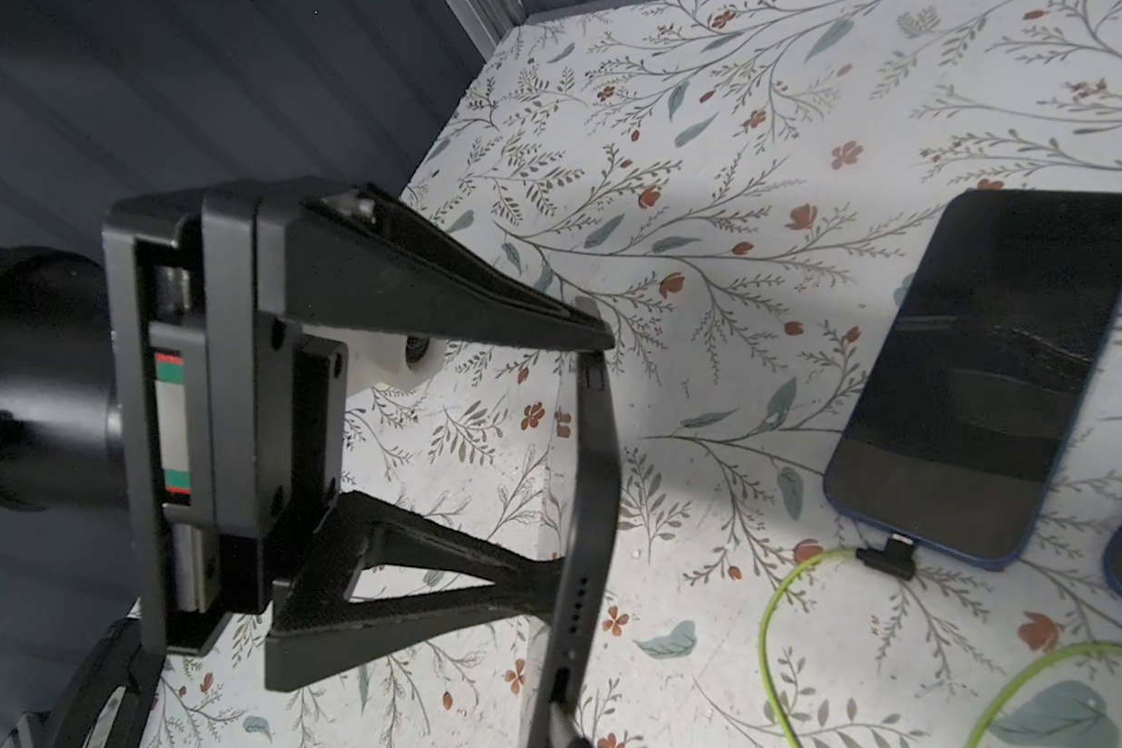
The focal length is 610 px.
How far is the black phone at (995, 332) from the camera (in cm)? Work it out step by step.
True size ≈ 14.7 cm
Endpoints: (913, 538), (1052, 192)
Apparent size = √((1052 - 913)² + (538 - 192)²) = 373 px
Depth = focal length × true size / apparent size = 610 × 14.7 / 373 = 24.0 cm
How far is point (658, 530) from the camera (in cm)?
28.2
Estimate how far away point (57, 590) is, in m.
0.480
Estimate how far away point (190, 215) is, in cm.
11.3
